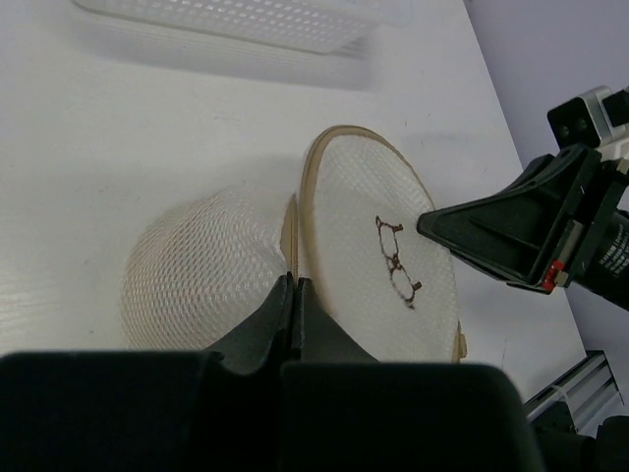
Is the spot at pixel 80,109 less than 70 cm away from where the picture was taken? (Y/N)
Y

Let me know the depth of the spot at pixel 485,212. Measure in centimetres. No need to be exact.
It's roughly 26 cm from the lens.

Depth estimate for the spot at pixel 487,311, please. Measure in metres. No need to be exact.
Looks like 0.51 m.

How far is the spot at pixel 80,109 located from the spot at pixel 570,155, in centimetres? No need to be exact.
Straight line: 35 cm.

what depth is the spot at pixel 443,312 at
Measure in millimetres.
The camera is 235 mm from the spot at pixel 443,312.

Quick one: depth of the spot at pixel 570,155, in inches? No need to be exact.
Looks like 10 in.

